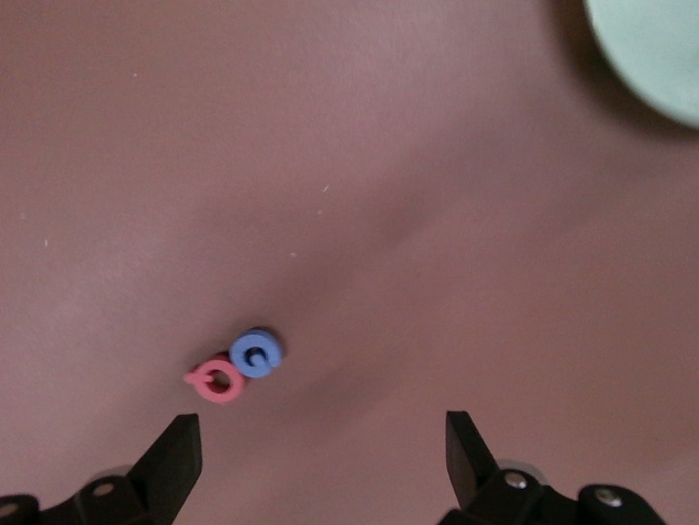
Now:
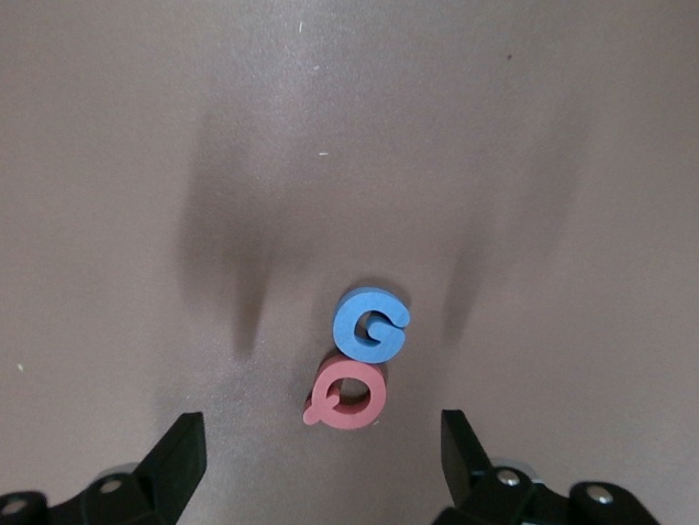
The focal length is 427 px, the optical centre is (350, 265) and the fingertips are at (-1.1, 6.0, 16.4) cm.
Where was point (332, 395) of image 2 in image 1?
[209, 375]
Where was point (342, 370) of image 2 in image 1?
[223, 366]
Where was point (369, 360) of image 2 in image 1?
[242, 371]
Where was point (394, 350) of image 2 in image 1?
[258, 374]
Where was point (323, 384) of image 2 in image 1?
[207, 367]
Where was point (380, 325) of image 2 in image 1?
[260, 358]
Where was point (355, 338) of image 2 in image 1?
[242, 355]
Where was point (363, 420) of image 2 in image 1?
[216, 399]
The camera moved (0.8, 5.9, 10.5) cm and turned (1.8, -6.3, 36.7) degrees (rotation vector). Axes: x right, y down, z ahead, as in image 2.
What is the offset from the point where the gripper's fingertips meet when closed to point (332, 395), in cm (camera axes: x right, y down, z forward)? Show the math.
In image 1: (209, 375)
Lens distortion: small
Corrected for the turn = (209, 375) rotated by (-1.8, 6.3, -36.7) degrees = (351, 434)
Parallax in y = 434 - 395 = 39 px
Pixels from centre = 434 - 265 = 169 px
Depth = (focal length × move down - pixels from centre × move ahead) / parallax = (427 × 5.9 - 169 × 10.5) / 39 = (2519.3 - 1774.5) / 39 = 744.8 / 39 = 19.1 cm
Right of the camera = (x - centre x) × depth / focal length = (332 - 350) × 19.1 / 427 = -0.8 cm
Down from the camera = (y - centre y) × depth / focal length = (395 - 265) × 19.1 / 427 = 5.8 cm
From the fingertips = (right, down, depth) - fingertips = (-0.8, 5.8, 19.1) - (-1.1, 6.0, 16.4) = (0.3, -0.2, 2.7) cm
Between the fingers? no
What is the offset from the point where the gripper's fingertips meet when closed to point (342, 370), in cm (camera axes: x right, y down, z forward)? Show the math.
In image 1: (223, 366)
Lens distortion: small
Corrected for the turn = (223, 366) rotated by (-1.8, 6.3, -36.7) degrees = (357, 419)
Parallax in y = 419 - 370 = 49 px
Pixels from centre = 419 - 265 = 154 px
Depth = (focal length × move down - pixels from centre × move ahead) / parallax = (427 × 5.9 - 154 × 10.5) / 49 = (2519.3 - 1617) / 49 = 902.3 / 49 = 18.4 cm
Right of the camera = (x - centre x) × depth / focal length = (342 - 350) × 18.4 / 427 = -0.3 cm
Down from the camera = (y - centre y) × depth / focal length = (370 - 265) × 18.4 / 427 = 4.5 cm
From the fingertips = (right, down, depth) - fingertips = (-0.3, 4.5, 18.4) - (-1.1, 6.0, 16.4) = (0.8, -1.5, 2.0) cm
Between the fingers? no
